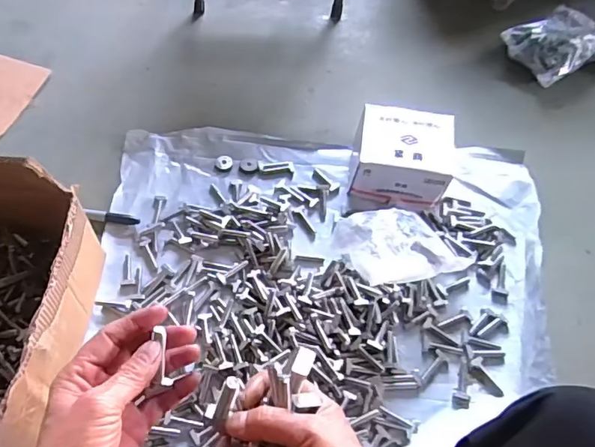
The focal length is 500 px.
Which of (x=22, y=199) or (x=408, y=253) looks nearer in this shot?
(x=22, y=199)

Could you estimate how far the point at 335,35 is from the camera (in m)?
1.11

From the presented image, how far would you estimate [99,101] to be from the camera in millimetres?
942

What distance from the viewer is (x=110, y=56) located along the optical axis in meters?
1.01

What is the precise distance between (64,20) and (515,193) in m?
0.98

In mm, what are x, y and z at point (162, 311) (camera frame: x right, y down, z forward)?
(-93, 60, 329)

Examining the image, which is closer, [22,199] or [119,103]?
[22,199]

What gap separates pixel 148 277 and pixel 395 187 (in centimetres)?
42.3

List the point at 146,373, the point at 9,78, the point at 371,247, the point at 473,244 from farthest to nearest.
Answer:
the point at 9,78
the point at 473,244
the point at 371,247
the point at 146,373

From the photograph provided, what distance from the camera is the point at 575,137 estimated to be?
3.228ft

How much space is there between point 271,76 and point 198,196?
32.3cm

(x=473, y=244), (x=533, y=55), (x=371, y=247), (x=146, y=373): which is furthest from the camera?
(x=533, y=55)

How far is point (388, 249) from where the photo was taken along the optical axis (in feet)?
2.24

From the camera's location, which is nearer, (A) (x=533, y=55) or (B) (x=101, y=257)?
(B) (x=101, y=257)

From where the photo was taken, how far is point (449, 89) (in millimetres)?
1054

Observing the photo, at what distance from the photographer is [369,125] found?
33.53 inches

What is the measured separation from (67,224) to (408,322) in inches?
19.53

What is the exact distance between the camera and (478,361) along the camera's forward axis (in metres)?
0.74

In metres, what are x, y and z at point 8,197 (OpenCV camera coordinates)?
(-0.355, -0.033, 0.563)

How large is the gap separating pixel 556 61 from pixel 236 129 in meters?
0.62

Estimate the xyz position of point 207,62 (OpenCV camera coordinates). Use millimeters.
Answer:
(-192, -335, 1030)

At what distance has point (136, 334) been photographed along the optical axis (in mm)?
321

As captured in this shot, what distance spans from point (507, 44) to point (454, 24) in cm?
14.0
